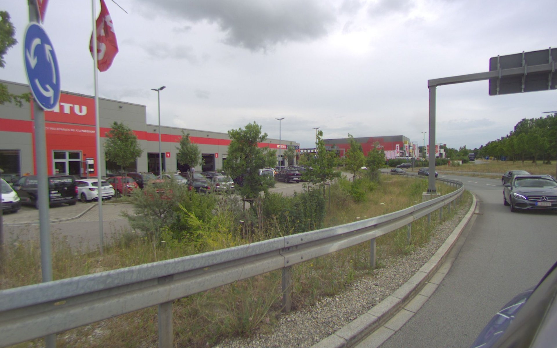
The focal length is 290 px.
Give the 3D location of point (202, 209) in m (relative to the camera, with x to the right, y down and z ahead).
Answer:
(-2.34, 1.22, 9.31)

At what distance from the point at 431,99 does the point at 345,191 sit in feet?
31.4

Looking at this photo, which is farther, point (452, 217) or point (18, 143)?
point (18, 143)

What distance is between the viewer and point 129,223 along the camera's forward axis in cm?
784

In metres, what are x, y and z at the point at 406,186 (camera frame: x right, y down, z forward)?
(18.83, 2.16, 41.10)

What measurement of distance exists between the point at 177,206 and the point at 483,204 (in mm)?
13723

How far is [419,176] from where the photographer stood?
4338 centimetres

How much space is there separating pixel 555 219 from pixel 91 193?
907 inches

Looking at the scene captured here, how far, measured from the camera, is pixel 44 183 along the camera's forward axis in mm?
16209

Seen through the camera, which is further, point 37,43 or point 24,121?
point 24,121

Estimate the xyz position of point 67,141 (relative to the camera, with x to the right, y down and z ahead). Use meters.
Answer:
(-20.16, -2.75, 28.02)

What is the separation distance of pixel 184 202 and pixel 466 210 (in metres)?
10.3

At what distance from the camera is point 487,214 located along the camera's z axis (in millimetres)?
10366

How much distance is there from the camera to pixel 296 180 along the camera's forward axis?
35.1 metres

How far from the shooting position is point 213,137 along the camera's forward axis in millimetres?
47724

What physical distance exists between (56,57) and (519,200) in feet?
46.8

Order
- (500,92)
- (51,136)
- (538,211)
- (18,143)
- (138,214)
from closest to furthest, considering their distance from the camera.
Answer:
(138,214) → (538,211) → (500,92) → (18,143) → (51,136)

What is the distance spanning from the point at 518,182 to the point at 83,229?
18.9 m

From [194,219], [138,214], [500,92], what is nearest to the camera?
[194,219]

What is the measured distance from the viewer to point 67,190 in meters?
17.1

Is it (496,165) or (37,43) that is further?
(496,165)

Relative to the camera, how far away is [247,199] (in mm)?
13379

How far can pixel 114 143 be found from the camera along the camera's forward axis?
18.9 metres
